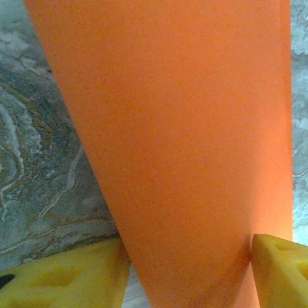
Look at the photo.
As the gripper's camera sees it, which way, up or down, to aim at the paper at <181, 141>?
up
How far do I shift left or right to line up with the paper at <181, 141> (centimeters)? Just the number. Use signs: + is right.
-0.2
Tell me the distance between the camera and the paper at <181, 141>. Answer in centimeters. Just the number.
7.5
